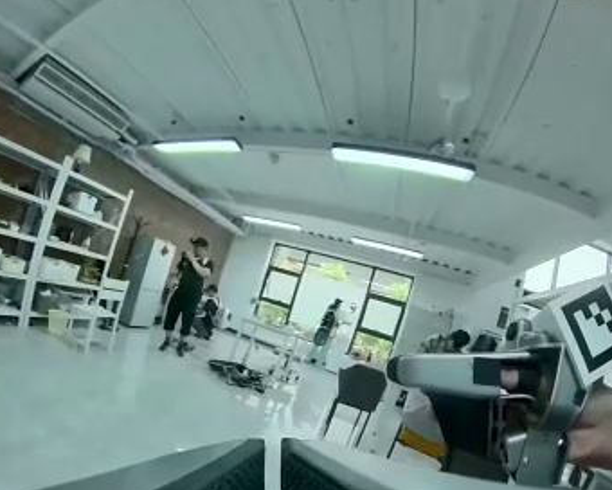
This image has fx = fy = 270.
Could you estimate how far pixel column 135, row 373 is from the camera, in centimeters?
240.1 centimeters
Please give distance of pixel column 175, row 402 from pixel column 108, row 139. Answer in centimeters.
394.4 centimeters
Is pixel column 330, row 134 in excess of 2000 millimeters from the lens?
yes
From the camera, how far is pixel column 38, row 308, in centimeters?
245.9 centimeters
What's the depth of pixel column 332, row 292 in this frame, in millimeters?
4785 millimeters
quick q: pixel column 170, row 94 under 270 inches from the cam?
yes
